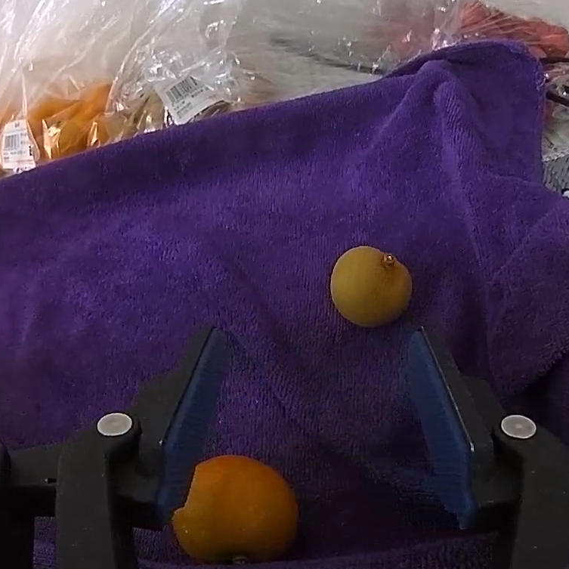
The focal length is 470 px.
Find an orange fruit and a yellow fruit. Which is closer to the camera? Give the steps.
Orange fruit: at (238, 514), depth ≈ 9.5 cm
Yellow fruit: at (368, 285), depth ≈ 14.9 cm
Compare the depths: 9.5 < 14.9
Closer to the camera: orange fruit
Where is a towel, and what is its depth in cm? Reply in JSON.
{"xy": [57, 285], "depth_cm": 20.9}
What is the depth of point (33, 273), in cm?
21.9
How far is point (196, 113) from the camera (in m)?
0.259
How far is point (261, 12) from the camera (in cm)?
23.5
